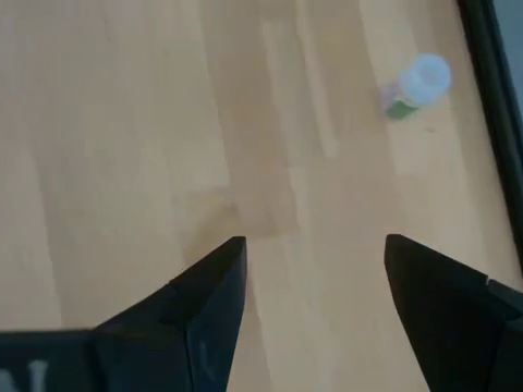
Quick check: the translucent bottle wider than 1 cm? Yes.
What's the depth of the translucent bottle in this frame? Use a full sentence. Judging by eye, the translucent bottle is 25.8 cm from the camera.
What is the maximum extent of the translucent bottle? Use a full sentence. In real life, the translucent bottle is about 6.7 cm long.
